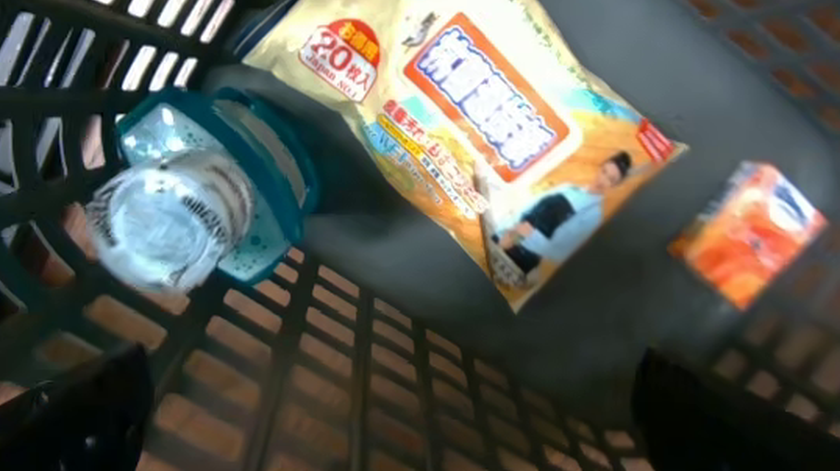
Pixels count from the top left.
(1) how much further does the gripper need to advance to be level with the yellow snack bag @ (419,42)
Solution: 19 cm
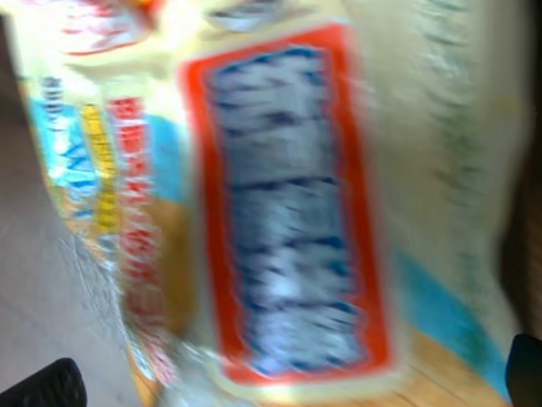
(2) how much further does the gripper need to advance to be level with the snack bag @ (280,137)
Solution: 2 cm
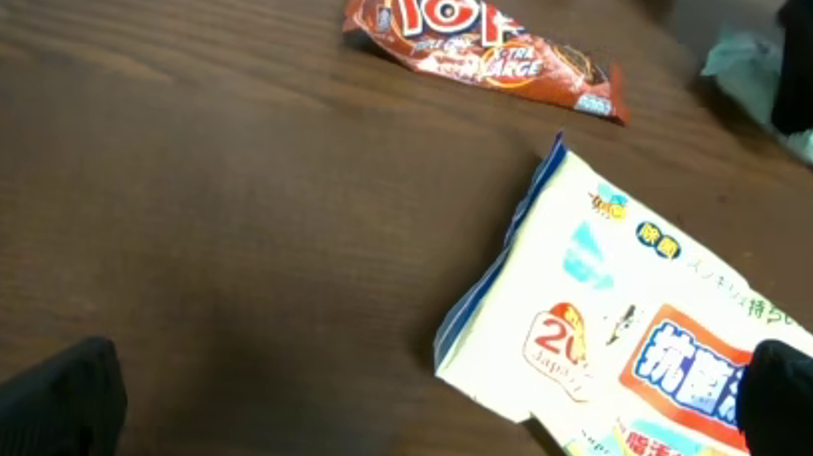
(3) how much further does the gripper need to advance to be level with the snack bag @ (437,28)
Solution: 26 cm
